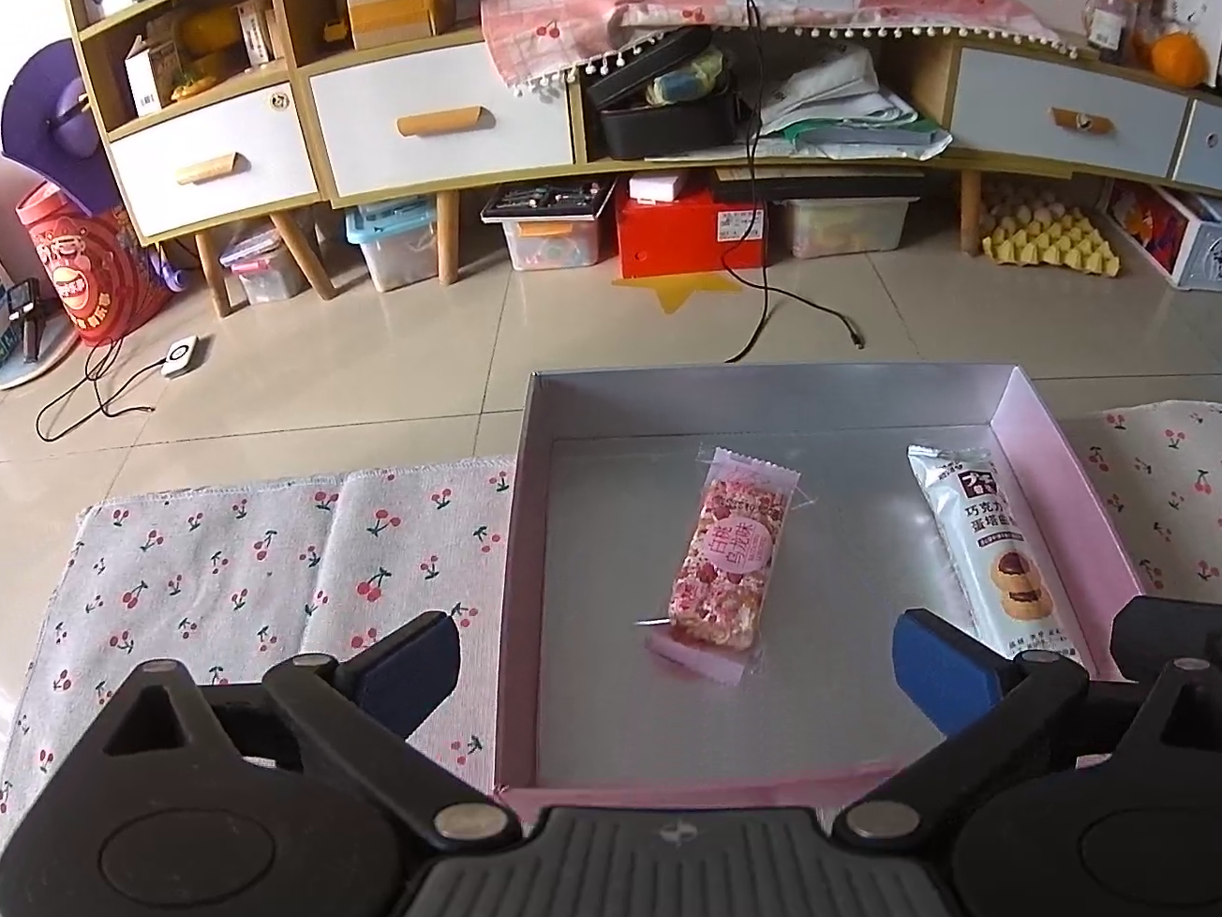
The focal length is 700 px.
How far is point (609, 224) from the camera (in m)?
1.062
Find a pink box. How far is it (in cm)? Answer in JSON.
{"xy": [600, 725], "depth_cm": 24.7}
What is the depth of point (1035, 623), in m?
0.243
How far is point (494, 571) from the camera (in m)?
0.297
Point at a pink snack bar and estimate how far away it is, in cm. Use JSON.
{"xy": [720, 585], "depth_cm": 25.8}
